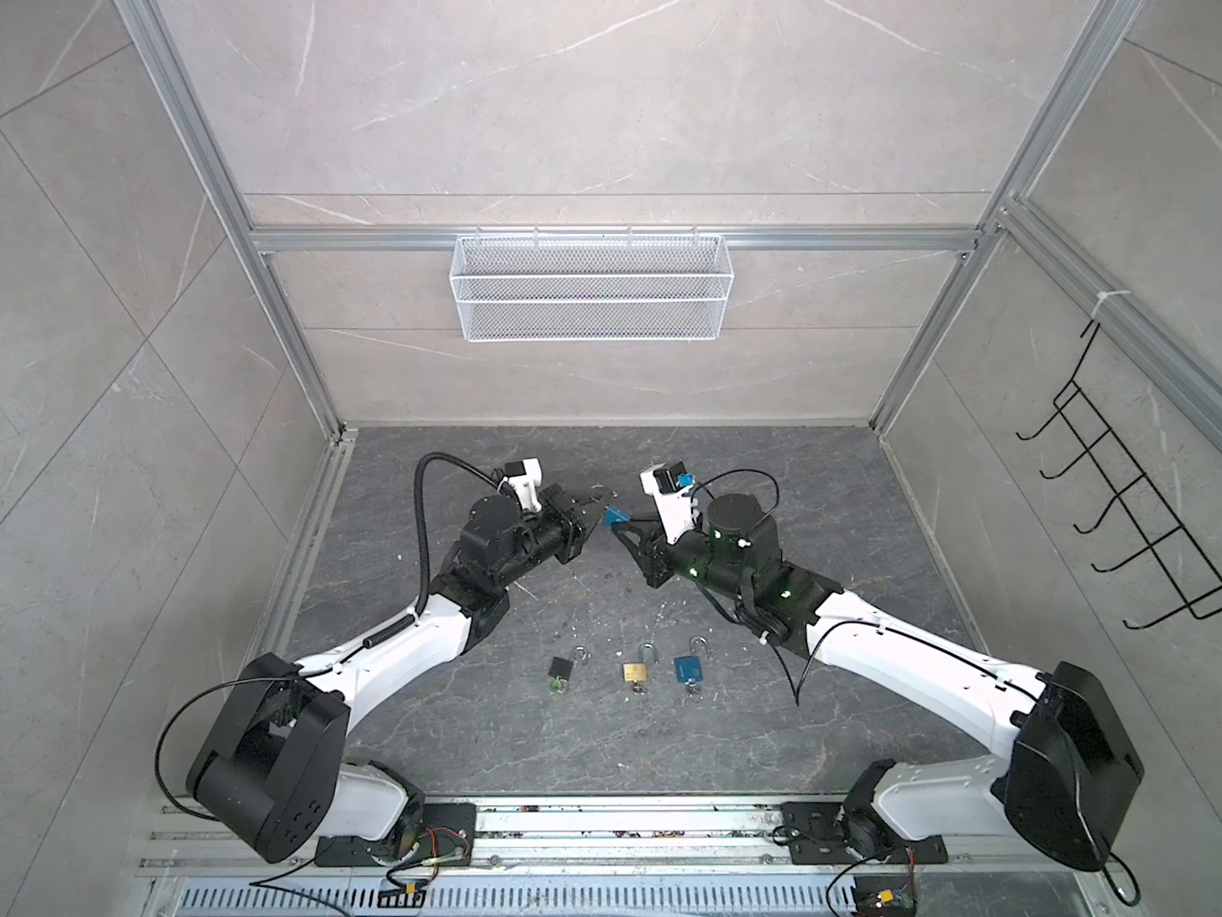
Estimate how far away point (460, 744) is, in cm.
82.4
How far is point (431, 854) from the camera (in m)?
0.728
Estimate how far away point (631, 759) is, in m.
0.812
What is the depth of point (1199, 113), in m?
0.636
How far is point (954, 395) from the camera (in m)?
1.049
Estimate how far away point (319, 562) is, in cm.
102.6
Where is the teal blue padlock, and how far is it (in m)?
(688, 666), 0.894 m
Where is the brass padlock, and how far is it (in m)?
(637, 670), 0.892 m
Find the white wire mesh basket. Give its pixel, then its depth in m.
(498, 298), 0.956 m
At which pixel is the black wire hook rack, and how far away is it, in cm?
(1202, 592), 59.4 cm
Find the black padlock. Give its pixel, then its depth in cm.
(560, 669), 88.6 cm
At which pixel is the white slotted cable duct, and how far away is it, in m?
(190, 896), 0.711 m
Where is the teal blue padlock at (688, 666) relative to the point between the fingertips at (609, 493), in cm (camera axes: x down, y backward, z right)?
27.4, -10.9, 12.9
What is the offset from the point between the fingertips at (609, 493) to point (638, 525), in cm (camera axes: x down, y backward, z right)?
3.8, 6.9, 3.3
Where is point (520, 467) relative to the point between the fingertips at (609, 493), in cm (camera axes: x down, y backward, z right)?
-3.5, 1.0, -12.1
